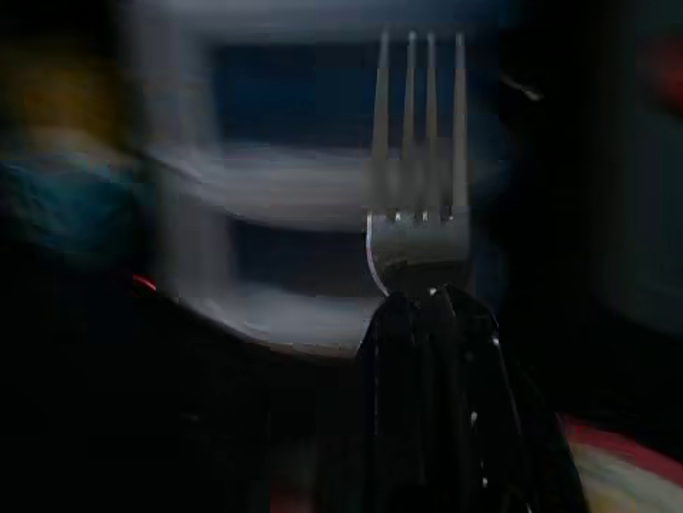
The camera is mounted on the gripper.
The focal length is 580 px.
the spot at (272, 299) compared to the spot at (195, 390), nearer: The spot at (195, 390)
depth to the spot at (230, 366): 14.5 inches
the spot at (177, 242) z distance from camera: 15.9 inches
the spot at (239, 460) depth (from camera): 11.6 inches
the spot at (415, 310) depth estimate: 3.7 inches
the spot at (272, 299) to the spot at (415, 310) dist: 12.5 inches
